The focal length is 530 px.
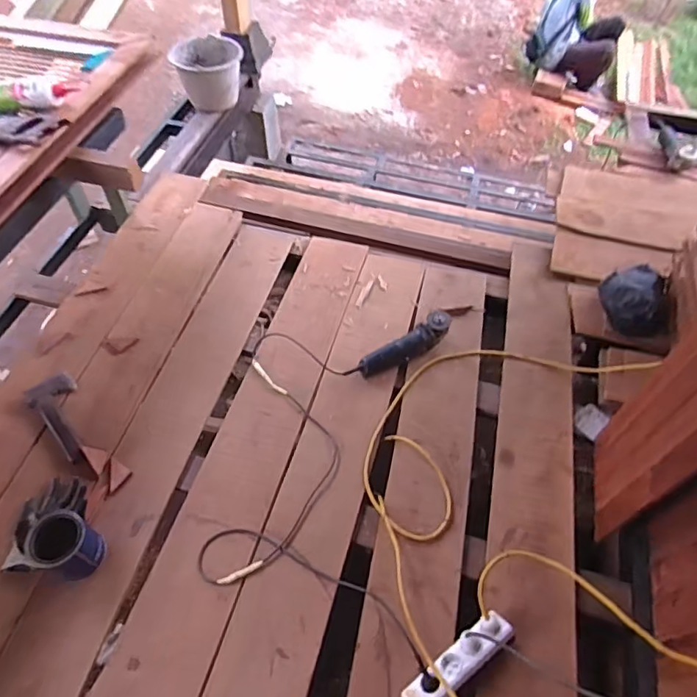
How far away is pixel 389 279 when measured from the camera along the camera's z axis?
1600mm

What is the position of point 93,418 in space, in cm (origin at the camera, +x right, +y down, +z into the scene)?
(-64.1, 17.6, 132.0)

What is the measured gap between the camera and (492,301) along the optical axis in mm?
1572

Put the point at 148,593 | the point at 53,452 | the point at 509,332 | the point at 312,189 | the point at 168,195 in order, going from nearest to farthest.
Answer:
the point at 148,593, the point at 53,452, the point at 509,332, the point at 168,195, the point at 312,189

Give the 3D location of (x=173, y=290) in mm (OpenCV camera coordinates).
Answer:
(-522, -174, 1567)

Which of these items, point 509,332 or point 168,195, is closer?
point 509,332

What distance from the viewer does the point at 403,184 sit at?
8.446 ft

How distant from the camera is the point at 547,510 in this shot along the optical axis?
1.197 meters

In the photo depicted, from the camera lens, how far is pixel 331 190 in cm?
229.7

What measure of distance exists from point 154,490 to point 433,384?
2.430ft

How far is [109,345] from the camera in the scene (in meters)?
1.453

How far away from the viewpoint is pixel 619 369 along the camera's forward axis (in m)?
1.353

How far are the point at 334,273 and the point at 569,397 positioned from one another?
756 millimetres

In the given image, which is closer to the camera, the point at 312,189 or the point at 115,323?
the point at 115,323

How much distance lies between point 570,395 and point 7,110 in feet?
4.994

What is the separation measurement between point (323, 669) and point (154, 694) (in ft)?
1.160

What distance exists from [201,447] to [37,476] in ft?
1.248

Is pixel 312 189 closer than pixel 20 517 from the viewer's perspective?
No

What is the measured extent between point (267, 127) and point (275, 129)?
79 millimetres

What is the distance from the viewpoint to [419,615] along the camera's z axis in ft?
3.506

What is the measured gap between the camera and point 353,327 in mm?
1497

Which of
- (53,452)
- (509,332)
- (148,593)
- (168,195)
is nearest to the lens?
(148,593)

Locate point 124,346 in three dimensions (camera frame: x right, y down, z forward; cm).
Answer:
(-61.9, -0.5, 145.4)
